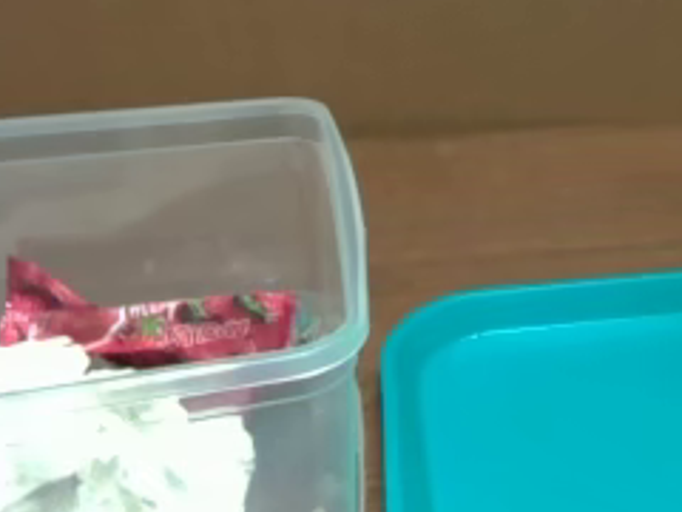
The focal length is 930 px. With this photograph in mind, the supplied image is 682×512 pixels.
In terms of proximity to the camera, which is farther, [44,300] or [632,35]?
[632,35]

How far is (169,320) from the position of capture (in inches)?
14.57

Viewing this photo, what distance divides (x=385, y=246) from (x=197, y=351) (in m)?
0.165

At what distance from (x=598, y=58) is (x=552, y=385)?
0.950ft

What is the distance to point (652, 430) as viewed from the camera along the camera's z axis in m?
0.344

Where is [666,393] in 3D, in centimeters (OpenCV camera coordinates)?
(13.2, 5.7, 36.1)

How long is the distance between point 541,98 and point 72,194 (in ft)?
1.048

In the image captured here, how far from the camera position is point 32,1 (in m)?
0.595

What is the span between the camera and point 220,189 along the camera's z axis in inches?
15.73

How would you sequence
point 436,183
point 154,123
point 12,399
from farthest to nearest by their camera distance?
1. point 436,183
2. point 154,123
3. point 12,399

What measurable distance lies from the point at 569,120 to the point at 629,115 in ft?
0.135

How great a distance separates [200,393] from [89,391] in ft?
0.080

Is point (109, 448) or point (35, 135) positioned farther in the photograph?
point (35, 135)

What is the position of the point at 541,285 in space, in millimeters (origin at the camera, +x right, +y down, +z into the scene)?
(90, 14, 410)

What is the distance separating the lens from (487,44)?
58.6cm

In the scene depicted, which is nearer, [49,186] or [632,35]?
[49,186]

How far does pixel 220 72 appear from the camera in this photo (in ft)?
1.998

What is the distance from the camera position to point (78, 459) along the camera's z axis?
0.251 meters

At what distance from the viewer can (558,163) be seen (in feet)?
1.846

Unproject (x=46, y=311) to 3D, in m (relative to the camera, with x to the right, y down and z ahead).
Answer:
(-0.113, 0.022, 0.402)

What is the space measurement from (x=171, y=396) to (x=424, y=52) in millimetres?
403

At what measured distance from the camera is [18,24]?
60.3cm

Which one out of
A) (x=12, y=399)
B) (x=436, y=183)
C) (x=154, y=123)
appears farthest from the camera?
(x=436, y=183)
